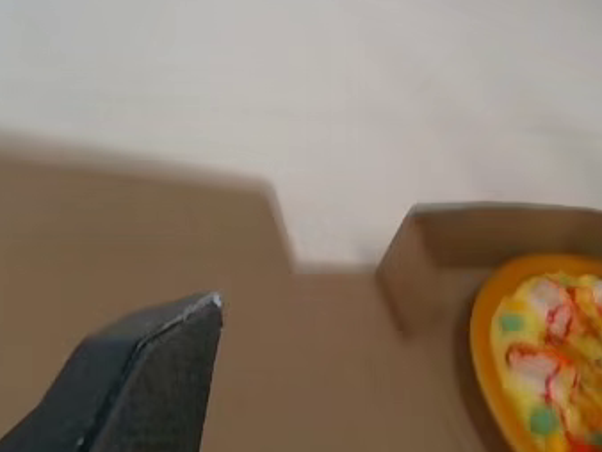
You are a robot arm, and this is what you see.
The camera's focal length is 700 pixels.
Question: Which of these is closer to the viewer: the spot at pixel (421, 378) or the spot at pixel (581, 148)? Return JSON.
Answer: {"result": "spot at pixel (421, 378)"}

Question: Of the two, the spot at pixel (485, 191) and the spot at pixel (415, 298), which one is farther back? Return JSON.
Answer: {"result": "spot at pixel (485, 191)"}

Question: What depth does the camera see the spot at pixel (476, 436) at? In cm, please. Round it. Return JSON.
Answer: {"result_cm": 26}

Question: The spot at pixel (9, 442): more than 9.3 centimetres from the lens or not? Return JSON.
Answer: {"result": false}

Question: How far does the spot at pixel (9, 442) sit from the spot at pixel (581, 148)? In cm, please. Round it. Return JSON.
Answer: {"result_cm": 48}

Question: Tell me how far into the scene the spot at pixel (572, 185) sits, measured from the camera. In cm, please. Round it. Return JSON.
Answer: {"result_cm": 44}

